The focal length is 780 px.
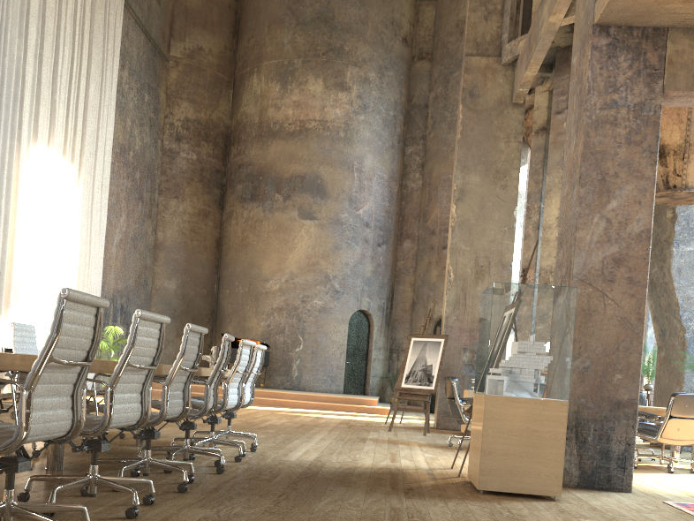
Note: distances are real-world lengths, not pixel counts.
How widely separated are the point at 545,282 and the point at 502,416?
7513 mm

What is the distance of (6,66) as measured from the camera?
12540mm

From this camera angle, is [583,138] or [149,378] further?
[583,138]

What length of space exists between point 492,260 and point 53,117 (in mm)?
8189

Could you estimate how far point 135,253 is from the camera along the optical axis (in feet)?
63.5

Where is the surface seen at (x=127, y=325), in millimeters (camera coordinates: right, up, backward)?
(-5409, -1580, -18912)

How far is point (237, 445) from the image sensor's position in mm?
6274

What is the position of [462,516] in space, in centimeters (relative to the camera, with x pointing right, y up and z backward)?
(69, -151, -448)

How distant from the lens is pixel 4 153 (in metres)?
12.5

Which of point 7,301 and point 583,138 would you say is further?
point 7,301

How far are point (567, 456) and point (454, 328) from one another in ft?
23.4

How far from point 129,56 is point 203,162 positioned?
159 inches

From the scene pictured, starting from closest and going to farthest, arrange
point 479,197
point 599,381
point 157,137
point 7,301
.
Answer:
point 599,381 < point 7,301 < point 479,197 < point 157,137

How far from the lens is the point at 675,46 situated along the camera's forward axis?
685cm

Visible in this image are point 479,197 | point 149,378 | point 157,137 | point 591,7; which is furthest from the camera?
point 157,137

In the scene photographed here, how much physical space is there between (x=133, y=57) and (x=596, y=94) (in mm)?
14375

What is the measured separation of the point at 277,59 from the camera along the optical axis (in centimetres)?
2145

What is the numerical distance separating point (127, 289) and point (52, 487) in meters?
15.0

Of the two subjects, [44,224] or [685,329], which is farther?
[44,224]

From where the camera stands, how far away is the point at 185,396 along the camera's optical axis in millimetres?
4956

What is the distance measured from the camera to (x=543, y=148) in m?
14.9

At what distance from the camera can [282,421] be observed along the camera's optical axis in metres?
12.0

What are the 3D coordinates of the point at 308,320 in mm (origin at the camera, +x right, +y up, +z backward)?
(-997, -1545, -20166)
